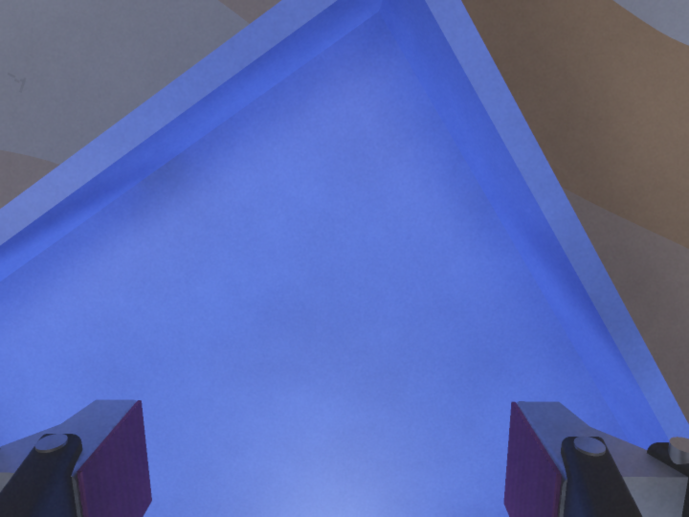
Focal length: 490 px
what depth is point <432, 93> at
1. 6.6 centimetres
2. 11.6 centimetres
2
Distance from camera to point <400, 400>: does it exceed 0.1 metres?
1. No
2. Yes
2
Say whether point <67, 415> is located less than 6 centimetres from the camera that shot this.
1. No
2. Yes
1
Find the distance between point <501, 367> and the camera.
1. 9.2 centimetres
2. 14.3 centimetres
2
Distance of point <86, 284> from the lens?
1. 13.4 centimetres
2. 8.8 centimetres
1
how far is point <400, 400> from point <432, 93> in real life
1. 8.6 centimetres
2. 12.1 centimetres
1
